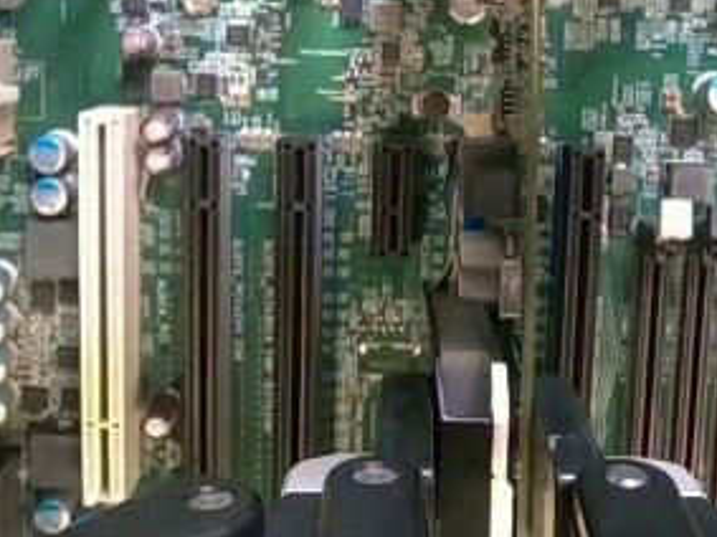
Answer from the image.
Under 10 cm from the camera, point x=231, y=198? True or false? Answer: False
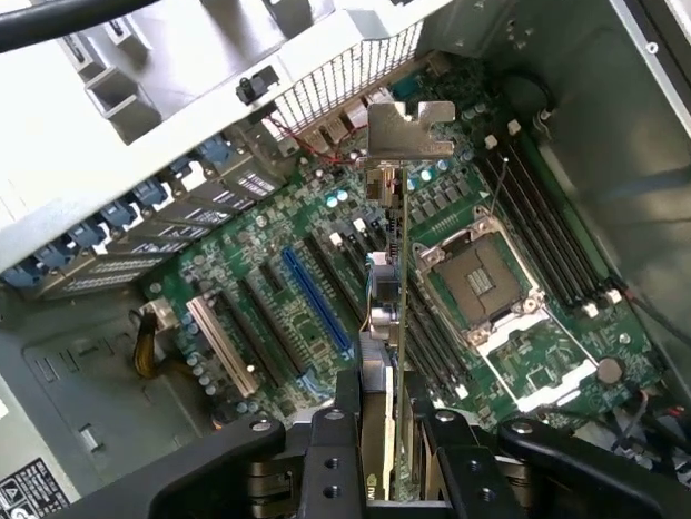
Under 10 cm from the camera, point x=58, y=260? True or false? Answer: False
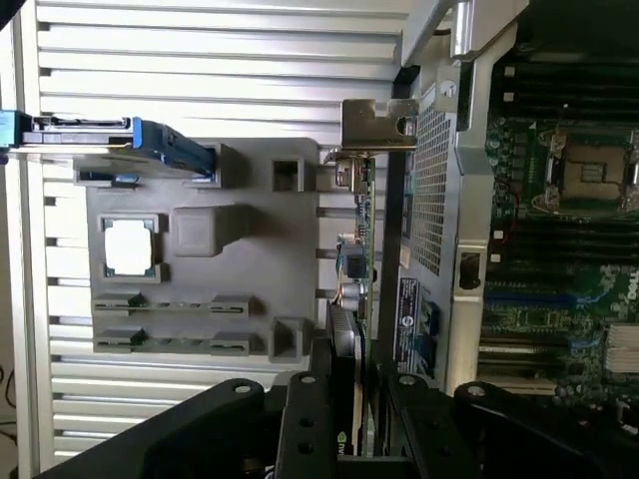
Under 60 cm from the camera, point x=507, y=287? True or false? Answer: True
